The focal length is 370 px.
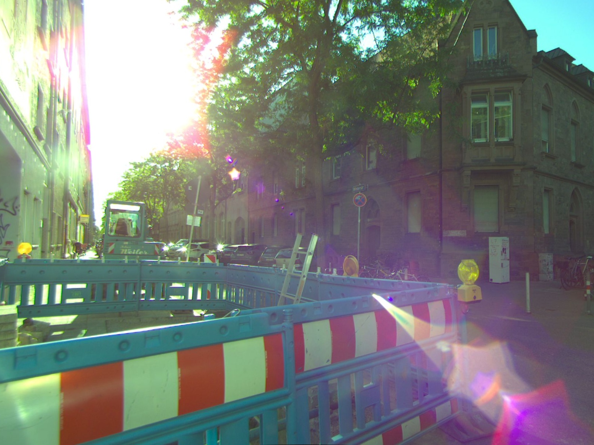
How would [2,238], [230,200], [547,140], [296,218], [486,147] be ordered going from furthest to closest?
[230,200]
[296,218]
[547,140]
[486,147]
[2,238]

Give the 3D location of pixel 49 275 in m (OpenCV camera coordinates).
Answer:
(-4.41, 0.91, 6.62)

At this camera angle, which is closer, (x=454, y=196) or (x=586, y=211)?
(x=454, y=196)

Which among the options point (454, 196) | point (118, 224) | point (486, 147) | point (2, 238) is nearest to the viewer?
point (2, 238)

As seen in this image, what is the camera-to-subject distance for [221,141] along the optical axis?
2033cm

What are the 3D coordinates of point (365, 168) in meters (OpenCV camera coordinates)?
(3.89, -2.99, 20.79)

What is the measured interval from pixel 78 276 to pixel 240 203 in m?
32.9

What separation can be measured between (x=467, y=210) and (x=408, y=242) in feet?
10.7

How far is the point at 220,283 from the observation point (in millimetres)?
8098

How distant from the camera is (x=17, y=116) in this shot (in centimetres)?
804

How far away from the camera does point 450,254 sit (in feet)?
51.6

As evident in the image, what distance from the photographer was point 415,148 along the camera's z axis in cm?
1792

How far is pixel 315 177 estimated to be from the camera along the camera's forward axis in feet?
50.2

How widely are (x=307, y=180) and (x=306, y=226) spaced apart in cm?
535

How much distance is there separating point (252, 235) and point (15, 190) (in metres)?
28.9

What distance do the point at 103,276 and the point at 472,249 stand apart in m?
14.1

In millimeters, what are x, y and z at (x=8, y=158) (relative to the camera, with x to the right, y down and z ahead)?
(-6358, -1368, 8248)

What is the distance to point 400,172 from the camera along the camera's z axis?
18513mm

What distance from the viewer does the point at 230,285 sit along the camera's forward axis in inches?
310

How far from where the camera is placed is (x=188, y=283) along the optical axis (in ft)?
25.3

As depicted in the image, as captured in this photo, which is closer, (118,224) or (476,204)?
(118,224)

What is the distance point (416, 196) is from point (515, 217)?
14.3ft

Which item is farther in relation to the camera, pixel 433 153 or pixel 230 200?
pixel 230 200
